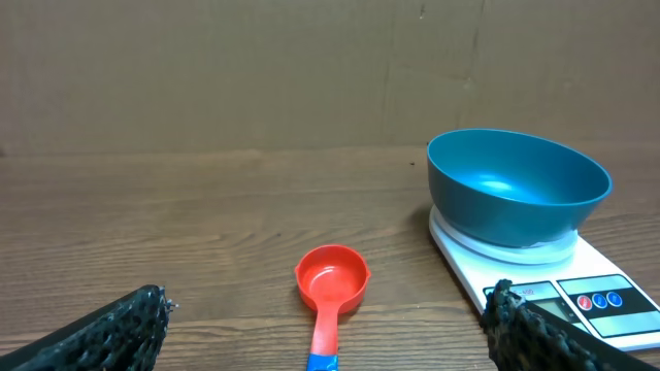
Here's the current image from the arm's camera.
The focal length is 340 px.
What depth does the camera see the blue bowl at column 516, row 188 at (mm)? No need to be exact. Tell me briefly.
From the lens, the blue bowl at column 516, row 188 is about 399mm away.
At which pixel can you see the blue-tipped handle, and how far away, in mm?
column 324, row 336, 253mm
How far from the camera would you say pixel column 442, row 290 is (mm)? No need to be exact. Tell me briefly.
In camera coordinates, pixel column 442, row 290 has a depth of 321mm.
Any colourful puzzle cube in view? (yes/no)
No
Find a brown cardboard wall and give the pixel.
column 308, row 71
